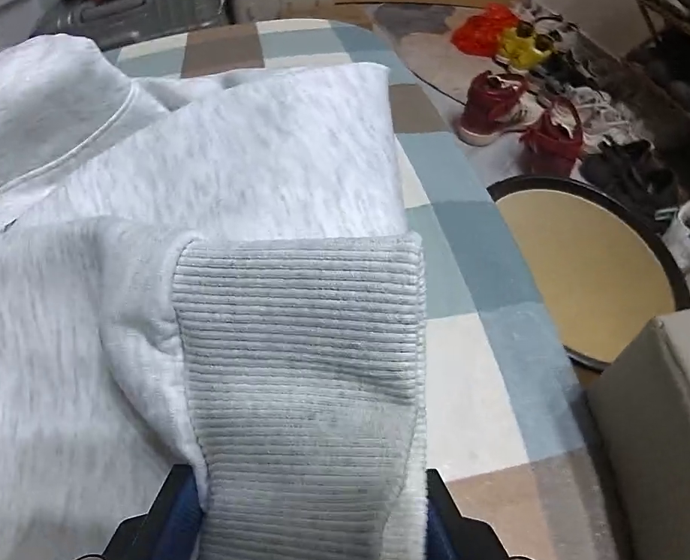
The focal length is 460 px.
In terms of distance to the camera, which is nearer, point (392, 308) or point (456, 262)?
point (392, 308)

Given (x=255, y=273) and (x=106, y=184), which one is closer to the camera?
(x=255, y=273)

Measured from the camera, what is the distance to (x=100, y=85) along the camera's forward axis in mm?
194

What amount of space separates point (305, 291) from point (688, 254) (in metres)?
0.891

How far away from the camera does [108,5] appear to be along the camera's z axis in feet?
2.712

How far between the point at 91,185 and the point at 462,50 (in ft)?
4.799

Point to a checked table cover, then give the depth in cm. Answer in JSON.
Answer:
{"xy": [468, 355], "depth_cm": 16.4}

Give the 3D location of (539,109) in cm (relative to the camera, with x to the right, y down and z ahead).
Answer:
(45.1, -41.0, 96.4)

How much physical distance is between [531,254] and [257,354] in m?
0.378

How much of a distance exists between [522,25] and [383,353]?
5.085 feet

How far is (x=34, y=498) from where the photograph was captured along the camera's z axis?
0.343 ft

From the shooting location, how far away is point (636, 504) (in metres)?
0.123

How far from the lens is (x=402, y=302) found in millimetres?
98

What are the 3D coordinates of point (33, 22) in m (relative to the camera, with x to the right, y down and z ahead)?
(-0.839, -0.785, 0.941)

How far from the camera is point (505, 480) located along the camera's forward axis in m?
0.135

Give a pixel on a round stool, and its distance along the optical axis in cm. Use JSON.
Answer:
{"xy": [588, 257], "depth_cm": 41.9}

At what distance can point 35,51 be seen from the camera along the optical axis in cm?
17.2

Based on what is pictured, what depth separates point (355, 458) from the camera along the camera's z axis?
0.092 metres

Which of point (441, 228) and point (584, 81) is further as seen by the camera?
point (584, 81)
